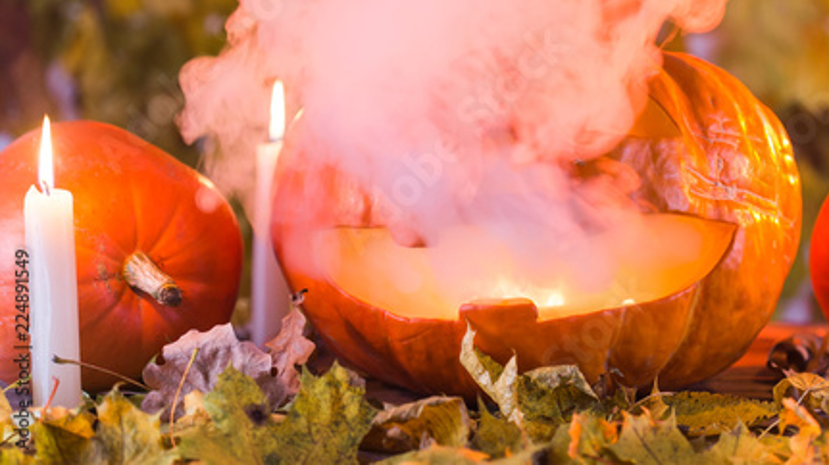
measured depth of the carved pumpkin at column 654, row 300 = 74.9 centimetres
closer: the green leaf at column 289, row 439 or the spot at pixel column 214, row 98 = the green leaf at column 289, row 439
the spot at pixel column 41, row 229 distance from viewpoint = 71.2 centimetres
